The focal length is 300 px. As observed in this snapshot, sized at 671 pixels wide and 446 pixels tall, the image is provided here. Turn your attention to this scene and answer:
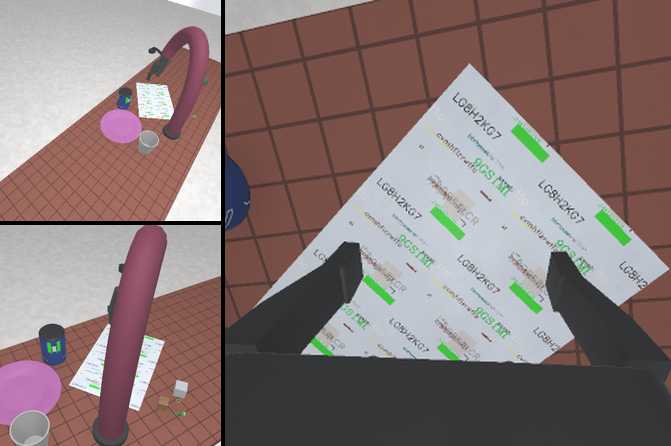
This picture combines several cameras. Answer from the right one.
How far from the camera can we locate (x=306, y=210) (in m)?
0.26

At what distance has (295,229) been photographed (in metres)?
0.27

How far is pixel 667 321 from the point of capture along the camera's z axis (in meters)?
0.23

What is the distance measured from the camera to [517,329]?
26.0 centimetres

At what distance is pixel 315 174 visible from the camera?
25.0cm

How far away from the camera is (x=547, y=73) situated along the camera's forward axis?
0.621 ft

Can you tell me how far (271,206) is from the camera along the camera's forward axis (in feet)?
0.88

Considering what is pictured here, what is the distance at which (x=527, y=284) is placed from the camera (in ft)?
0.80

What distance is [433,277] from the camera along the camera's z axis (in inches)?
10.21
